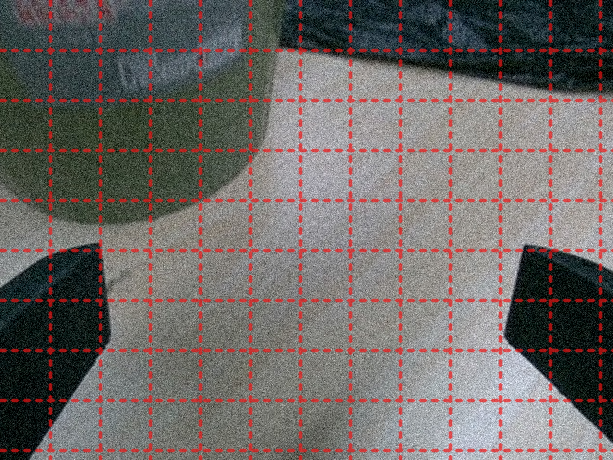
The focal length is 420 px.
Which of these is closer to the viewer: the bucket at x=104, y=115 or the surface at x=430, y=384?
bucket at x=104, y=115

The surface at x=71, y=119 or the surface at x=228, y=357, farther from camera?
surface at x=228, y=357

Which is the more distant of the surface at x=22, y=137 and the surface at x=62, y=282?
surface at x=22, y=137

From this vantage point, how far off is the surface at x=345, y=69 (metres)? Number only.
0.284

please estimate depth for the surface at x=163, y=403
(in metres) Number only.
0.163

